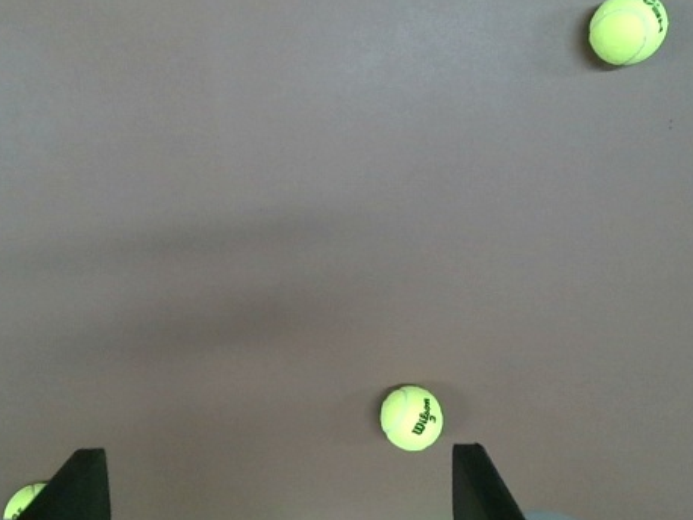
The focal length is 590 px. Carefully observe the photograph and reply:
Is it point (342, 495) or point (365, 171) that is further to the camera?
point (342, 495)

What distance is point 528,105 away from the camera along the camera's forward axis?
1.996ft

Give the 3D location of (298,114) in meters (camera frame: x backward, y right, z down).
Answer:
(-0.607, -0.050, -0.153)

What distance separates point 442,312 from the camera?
2.174 feet

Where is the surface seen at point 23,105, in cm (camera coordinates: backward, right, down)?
(-60.3, -34.6, -16.6)

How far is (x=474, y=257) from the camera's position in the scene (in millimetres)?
648

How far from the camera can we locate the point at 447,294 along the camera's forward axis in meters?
0.658

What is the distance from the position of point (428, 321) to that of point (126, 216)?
14.00 inches

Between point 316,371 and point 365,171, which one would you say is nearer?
point 365,171

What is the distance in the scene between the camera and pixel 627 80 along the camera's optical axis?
603 millimetres

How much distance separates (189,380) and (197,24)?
39.5 centimetres

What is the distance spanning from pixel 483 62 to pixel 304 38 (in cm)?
18.4

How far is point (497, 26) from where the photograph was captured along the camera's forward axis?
1.932 feet

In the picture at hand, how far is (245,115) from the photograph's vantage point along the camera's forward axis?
0.607 m

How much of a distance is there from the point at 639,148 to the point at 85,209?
0.597 meters

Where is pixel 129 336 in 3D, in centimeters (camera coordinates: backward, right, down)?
(-66.7, -25.1, 8.8)

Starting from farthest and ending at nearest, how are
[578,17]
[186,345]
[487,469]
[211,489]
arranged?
[211,489]
[186,345]
[578,17]
[487,469]

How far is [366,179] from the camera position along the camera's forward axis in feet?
2.050

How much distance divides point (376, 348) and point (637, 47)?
0.403 m

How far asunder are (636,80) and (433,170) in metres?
0.223

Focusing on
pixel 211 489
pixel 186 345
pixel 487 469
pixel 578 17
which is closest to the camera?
pixel 487 469

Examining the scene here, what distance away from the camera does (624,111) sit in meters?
0.611

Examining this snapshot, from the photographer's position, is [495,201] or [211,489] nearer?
[495,201]
